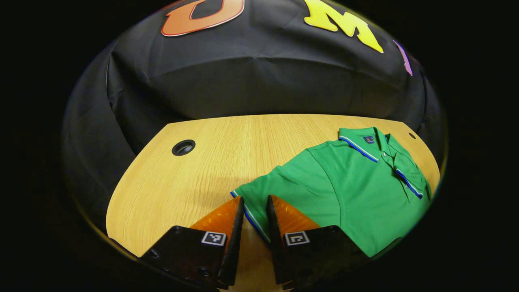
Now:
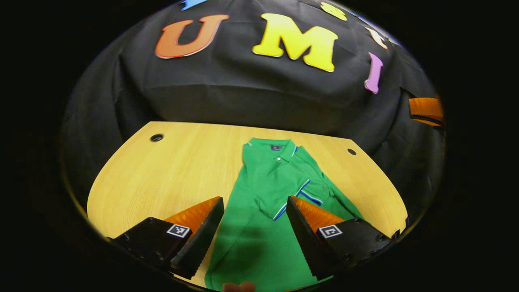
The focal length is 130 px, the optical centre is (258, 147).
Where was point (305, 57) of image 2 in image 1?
[358, 36]
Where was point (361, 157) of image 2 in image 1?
[419, 140]
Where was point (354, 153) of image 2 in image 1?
[414, 137]
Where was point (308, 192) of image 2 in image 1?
[416, 187]
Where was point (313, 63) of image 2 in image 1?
[367, 42]
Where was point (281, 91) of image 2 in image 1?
[349, 68]
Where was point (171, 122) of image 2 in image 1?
[201, 120]
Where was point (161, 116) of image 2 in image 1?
[184, 114]
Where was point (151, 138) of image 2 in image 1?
[175, 149]
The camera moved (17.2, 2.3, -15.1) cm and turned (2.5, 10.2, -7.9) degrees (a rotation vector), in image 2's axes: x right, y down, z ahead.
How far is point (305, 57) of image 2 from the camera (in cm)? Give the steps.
Same point in image 1: (358, 36)
Lens distortion: too large to triangulate
Depth ≈ 36.4 cm
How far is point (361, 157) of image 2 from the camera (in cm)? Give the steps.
Same point in image 1: (419, 140)
Lens distortion: too large to triangulate
Depth ≈ 46.6 cm
